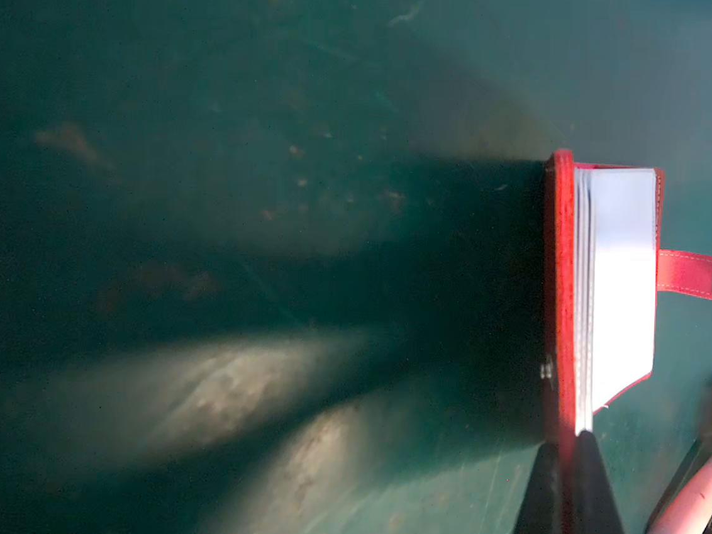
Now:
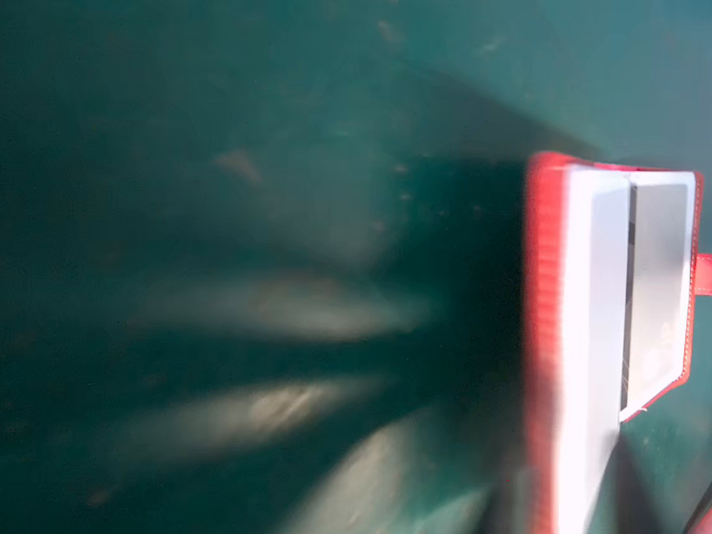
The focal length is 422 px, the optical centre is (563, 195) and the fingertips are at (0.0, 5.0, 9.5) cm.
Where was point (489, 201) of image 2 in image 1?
[409, 189]
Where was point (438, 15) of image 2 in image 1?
out of view
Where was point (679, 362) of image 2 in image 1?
[646, 363]
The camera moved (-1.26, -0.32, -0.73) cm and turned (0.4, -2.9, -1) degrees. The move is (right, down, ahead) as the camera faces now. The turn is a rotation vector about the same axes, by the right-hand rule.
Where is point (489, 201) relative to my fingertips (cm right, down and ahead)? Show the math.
Same point in image 1: (409, 189)
Lens distortion: small
Corrected for the turn = (409, 189) rotated by (-0.4, 2.9, 1) degrees = (433, 190)
Shift in x = 433 - 489 = -56 px
Pixels from centre = 433 - 563 = -130 px
Depth = (focal length * move right - pixels from centre * move ahead) / shift = (422 * (-1.26) - (-130) * (-0.73)) / (-56) = (-531.72 - 94.9) / (-56) = -626.62 / (-56) = 11.2 cm
Right of the camera = (x - centre x) * depth / focal length = (489 - 563) * 11.2 / 422 = -2.0 cm
Down from the camera = (y - centre y) * depth / focal length = (201 - 195) * 11.2 / 422 = 0.2 cm
From the fingertips = (right, down, depth) - fingertips = (-2.0, 0.2, 11.2) - (0.0, 5.0, 9.5) = (-2.0, -4.8, 1.7) cm
If I closed now, would that point be between the fingertips? no
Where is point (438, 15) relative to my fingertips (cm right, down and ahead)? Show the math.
Same point in image 1: out of view, so can't triangulate
Depth by eye ≈ 9.8 cm
Right of the camera ≈ -2.9 cm
Down from the camera ≈ -3.9 cm
From the fingertips = (right, down, depth) - fingertips = (-2.9, -3.9, 9.8) - (0.0, 5.0, 9.5) = (-2.9, -8.9, 0.3) cm
If I closed now, would that point be between the fingertips? no
